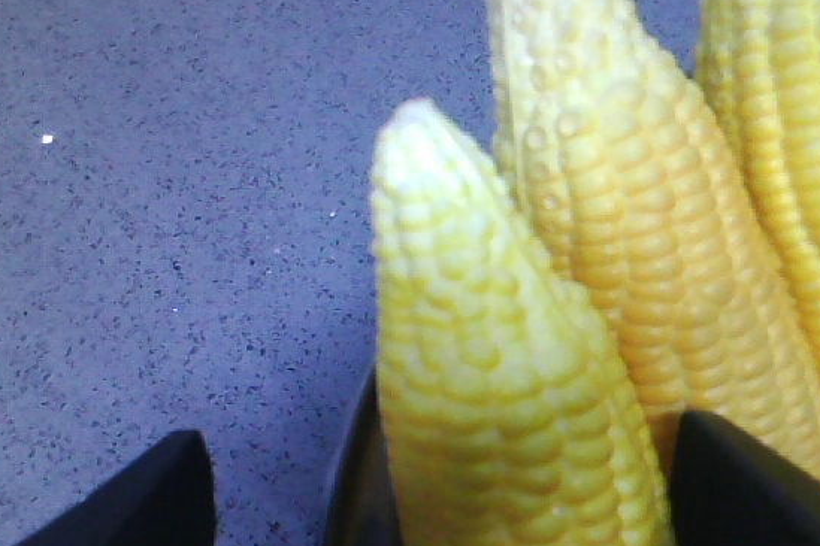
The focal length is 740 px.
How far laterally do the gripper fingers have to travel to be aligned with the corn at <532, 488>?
right: 1.2 centimetres
